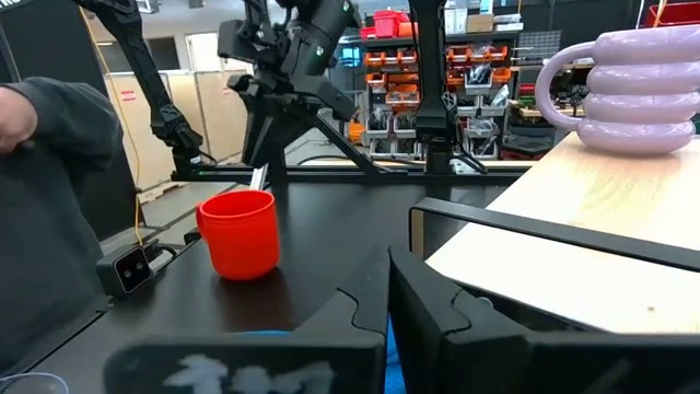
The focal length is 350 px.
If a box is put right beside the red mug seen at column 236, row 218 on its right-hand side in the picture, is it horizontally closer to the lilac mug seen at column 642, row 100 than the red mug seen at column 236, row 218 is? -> yes
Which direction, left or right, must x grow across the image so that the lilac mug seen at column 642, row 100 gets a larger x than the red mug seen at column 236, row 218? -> right
